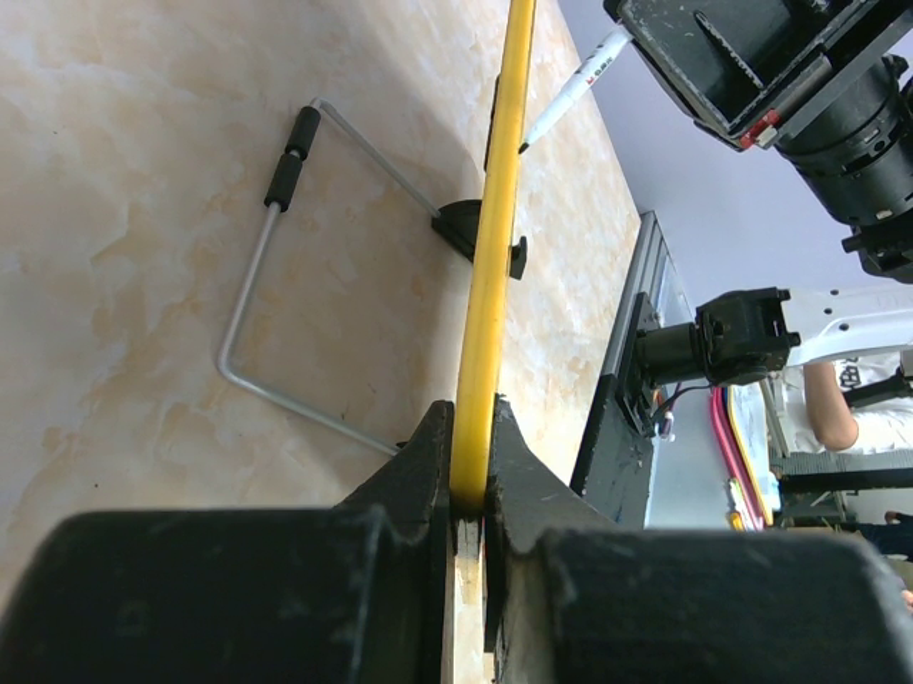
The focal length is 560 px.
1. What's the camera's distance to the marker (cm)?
25.4 cm
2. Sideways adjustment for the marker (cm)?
6.6 cm right
